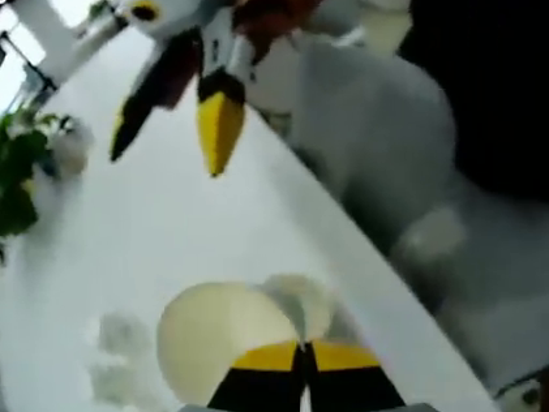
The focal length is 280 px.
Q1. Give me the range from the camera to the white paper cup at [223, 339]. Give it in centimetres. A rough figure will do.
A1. 10 cm

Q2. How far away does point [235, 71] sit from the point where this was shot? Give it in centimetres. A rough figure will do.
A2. 16 cm

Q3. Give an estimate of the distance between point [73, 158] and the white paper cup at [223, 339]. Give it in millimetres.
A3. 718 mm

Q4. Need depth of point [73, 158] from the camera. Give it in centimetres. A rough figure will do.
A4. 58 cm

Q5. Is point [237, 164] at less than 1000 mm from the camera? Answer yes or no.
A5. Yes

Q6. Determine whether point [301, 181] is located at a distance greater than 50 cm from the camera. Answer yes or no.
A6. No

